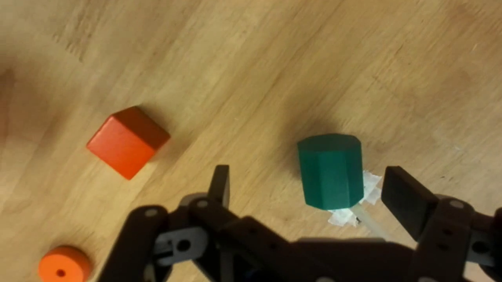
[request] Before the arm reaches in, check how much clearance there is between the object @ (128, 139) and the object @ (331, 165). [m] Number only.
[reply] 0.084
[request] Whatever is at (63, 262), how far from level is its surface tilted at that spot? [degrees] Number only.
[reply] 4
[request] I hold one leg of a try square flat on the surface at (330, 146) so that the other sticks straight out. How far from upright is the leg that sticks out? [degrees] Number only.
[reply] 88
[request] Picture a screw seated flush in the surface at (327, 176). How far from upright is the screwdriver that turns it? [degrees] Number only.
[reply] 3
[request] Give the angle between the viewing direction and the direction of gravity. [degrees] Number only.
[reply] 16
